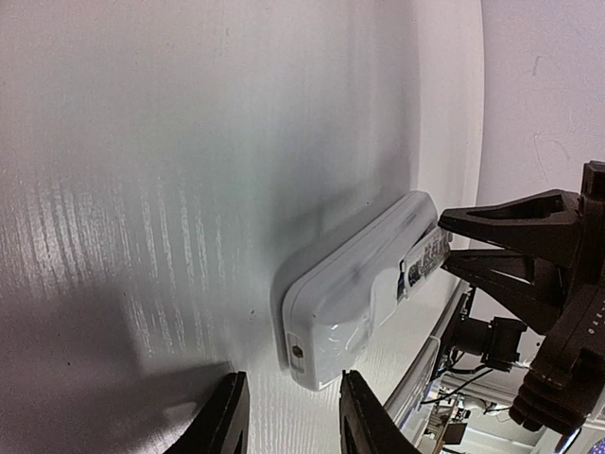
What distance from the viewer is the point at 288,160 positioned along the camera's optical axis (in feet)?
0.318

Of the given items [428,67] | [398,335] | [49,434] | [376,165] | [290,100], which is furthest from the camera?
[398,335]

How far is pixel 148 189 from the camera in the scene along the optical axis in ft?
0.206

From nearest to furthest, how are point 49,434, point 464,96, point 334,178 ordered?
point 49,434, point 334,178, point 464,96

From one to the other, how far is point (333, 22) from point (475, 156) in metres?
0.459

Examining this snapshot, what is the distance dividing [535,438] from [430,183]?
4.964 metres

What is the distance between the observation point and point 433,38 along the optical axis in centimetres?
20.4

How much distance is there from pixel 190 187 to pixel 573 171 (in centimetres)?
69.6

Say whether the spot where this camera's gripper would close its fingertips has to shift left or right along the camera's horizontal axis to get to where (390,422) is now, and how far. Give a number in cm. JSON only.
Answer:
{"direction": "right", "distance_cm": 2.4}

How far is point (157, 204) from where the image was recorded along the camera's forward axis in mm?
65

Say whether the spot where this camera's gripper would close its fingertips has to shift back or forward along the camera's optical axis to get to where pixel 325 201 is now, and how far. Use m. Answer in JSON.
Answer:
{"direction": "forward", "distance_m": 0.025}

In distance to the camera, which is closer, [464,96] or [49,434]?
[49,434]

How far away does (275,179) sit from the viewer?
0.308 ft

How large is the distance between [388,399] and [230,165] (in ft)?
1.035

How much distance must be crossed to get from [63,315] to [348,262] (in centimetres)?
9.3

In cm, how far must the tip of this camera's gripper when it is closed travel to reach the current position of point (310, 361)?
1.2

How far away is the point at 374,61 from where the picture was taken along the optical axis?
131 mm

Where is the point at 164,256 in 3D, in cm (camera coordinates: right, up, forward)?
(-2.9, -0.8, 6.9)

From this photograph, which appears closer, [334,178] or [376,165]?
[334,178]

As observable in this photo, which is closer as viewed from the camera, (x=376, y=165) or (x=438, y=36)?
(x=376, y=165)

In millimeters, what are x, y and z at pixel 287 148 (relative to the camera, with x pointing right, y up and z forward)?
(-2, 22, 96)

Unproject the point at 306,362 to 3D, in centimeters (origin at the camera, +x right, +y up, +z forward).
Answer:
(0.4, -4.8, 10.3)

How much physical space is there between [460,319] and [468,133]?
312 mm

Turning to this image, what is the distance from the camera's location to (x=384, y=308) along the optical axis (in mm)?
128

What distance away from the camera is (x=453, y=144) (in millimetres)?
294

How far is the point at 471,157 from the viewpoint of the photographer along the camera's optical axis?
16.25 inches

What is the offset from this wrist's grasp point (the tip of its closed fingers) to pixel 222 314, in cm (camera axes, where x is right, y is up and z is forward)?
(-1.9, 2.7, -0.7)
